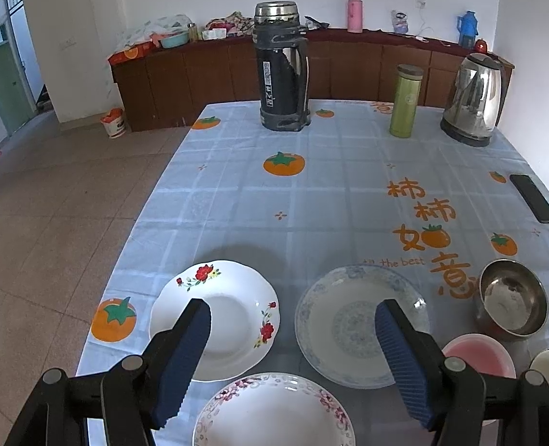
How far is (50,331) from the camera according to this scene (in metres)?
1.230

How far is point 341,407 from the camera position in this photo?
0.268 m

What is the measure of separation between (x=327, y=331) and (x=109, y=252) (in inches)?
64.63

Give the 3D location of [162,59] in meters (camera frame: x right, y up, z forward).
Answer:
(-0.997, 1.427, 2.175)

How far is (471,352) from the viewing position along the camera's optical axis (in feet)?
0.937

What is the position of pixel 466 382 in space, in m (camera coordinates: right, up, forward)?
(0.055, -0.046, 0.063)

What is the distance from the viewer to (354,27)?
2045 mm

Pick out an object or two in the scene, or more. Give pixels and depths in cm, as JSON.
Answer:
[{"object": "blue-patterned plate", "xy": [356, 323], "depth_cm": 36.6}, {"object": "steel kettle", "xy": [474, 101], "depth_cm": 60.5}, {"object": "pink-flower-rimmed plate", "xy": [274, 434], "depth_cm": 27.8}, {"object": "wooden sideboard", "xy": [327, 73], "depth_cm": 216.5}, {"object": "green flask", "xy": [406, 101], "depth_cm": 62.6}, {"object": "black thermos", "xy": [281, 68], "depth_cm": 62.4}]

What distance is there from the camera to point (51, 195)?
2.154 meters

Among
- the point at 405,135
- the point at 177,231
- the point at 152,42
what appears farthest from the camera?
the point at 152,42

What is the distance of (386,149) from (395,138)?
6.7cm

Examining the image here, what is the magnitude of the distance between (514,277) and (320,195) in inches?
14.76

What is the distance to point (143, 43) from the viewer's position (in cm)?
211.2

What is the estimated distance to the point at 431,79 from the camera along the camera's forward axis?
6.575 feet

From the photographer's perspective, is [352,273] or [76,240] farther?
[76,240]

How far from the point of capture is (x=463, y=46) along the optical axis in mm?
1922

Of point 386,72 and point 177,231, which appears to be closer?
point 177,231

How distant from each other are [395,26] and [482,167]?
7.317ft
